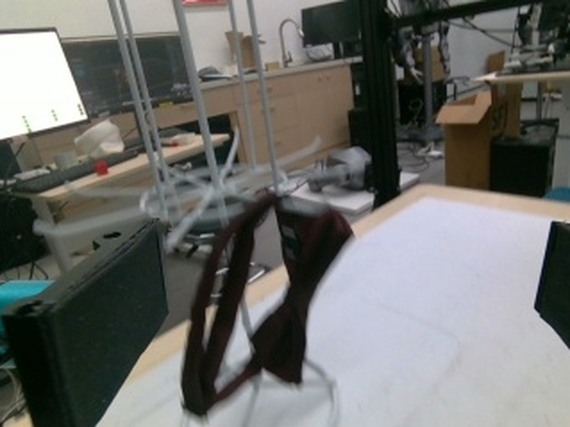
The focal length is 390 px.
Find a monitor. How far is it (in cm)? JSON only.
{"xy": [6, 93], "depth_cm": 136.0}
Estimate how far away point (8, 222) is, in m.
2.197
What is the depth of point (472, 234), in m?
0.580
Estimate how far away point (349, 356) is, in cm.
38.9
